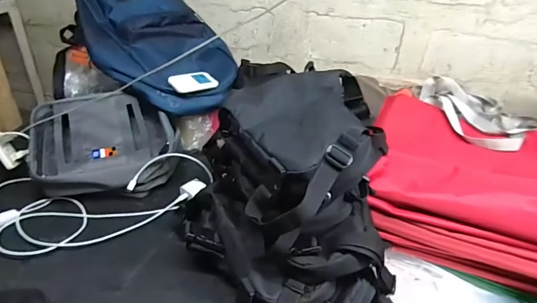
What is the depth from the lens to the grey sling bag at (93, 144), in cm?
81.6
